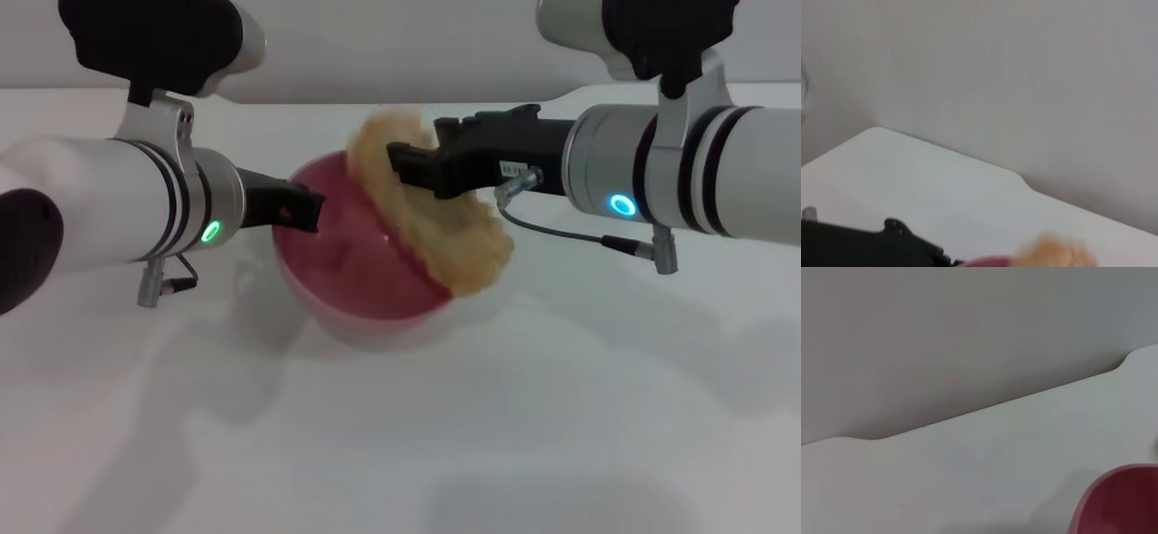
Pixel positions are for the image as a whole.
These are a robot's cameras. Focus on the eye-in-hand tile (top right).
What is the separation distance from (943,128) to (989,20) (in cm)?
22.5

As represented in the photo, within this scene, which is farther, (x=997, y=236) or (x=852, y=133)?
(x=852, y=133)

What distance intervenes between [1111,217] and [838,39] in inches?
21.11

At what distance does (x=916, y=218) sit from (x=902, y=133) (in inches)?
9.53

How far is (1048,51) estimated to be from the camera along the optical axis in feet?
1.241

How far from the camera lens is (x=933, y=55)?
0.489 meters

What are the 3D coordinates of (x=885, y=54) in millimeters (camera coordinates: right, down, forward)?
(-159, -131, 553)

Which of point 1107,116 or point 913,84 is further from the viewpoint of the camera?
point 913,84

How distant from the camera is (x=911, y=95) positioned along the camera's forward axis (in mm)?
576

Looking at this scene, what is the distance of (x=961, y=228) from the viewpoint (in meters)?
0.441

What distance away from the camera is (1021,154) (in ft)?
1.616

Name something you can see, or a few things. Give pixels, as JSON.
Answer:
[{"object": "bread", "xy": [1055, 255]}]

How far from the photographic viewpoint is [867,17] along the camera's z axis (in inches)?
20.85

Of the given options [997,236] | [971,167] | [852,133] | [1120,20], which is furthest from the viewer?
[852,133]

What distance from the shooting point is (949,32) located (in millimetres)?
448

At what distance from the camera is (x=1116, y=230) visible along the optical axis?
407mm

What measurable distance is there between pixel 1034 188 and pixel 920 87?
0.242 m

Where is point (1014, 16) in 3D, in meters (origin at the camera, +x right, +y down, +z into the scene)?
(0.035, -0.132, 0.380)
